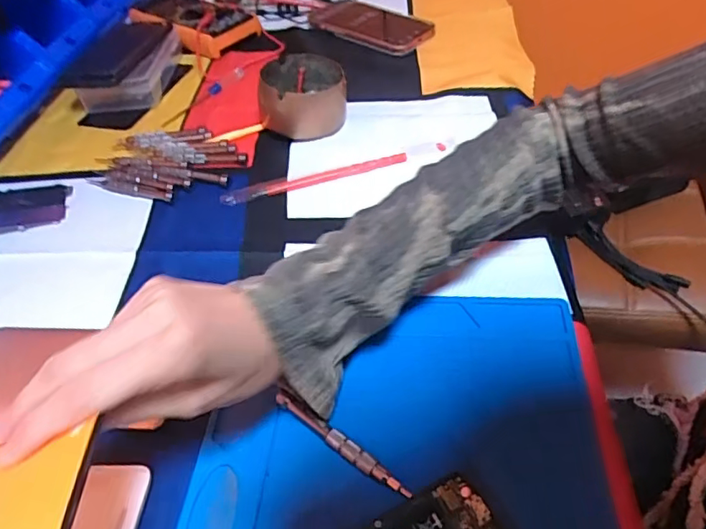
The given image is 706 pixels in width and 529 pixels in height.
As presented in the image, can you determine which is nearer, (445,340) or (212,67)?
(445,340)

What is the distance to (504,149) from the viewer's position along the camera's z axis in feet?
1.13

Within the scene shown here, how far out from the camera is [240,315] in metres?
0.27

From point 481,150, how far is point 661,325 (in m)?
0.55

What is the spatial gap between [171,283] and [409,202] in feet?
0.48

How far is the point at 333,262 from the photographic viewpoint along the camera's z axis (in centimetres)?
30.2

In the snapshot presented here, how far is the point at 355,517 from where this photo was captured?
288mm

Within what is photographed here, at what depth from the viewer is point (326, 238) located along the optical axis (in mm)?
316

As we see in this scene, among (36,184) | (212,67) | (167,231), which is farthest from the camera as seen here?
(212,67)

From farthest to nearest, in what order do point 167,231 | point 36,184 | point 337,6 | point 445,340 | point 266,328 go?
point 337,6 → point 36,184 → point 167,231 → point 445,340 → point 266,328

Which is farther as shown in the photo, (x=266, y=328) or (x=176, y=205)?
(x=176, y=205)

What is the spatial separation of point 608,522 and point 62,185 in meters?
0.52

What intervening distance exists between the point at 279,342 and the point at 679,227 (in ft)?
2.48

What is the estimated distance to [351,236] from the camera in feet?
1.02

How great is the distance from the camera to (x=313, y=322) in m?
0.28

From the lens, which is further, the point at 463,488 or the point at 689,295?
the point at 689,295

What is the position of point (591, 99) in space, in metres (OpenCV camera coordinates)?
(0.149, -0.103, 0.339)

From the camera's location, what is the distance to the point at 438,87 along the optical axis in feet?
1.95

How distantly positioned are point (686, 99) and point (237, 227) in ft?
1.08

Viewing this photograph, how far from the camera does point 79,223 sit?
0.48 meters

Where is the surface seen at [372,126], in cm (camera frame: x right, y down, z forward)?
(2.0, -14.2, 55.9)

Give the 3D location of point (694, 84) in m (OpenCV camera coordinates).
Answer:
(0.178, -0.094, 0.282)

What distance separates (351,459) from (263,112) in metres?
0.37
